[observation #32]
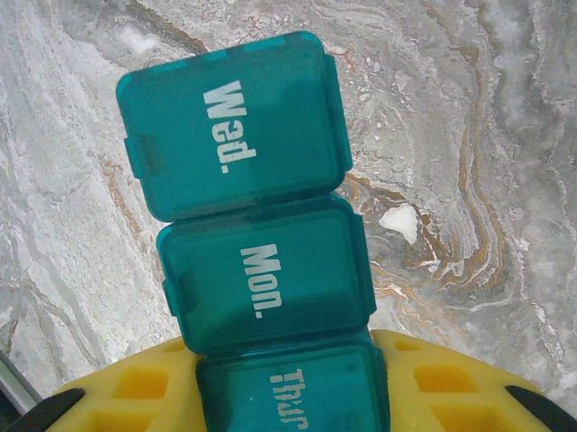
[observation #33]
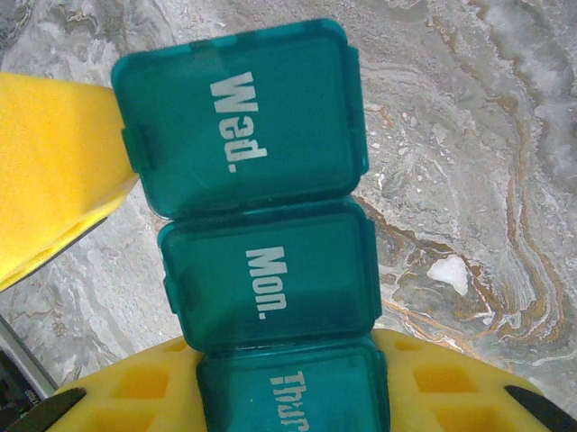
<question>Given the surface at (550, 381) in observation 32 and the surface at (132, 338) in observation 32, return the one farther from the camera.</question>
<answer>It's the surface at (132, 338) in observation 32.</answer>
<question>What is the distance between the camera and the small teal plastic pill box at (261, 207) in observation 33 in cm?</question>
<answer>The depth is 6.5 cm.</answer>
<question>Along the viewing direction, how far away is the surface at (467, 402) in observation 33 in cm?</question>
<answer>Somewhere near 5.8 cm.</answer>
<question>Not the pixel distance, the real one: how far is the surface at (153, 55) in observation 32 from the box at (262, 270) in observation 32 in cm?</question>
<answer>Close to 24.2 cm.</answer>
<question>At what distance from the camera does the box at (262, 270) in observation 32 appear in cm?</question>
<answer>Its depth is about 6.8 cm.</answer>
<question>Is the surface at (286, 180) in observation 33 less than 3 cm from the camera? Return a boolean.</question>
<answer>False</answer>
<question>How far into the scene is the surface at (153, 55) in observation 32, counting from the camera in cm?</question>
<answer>Its depth is about 25.1 cm.</answer>
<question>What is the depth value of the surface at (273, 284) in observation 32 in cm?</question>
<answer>6.8 cm or so.</answer>
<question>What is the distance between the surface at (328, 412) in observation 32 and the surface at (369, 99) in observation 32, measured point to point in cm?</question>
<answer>My estimate is 16.5 cm.</answer>
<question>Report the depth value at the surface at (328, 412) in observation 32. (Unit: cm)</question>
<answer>Its depth is about 7.3 cm.</answer>
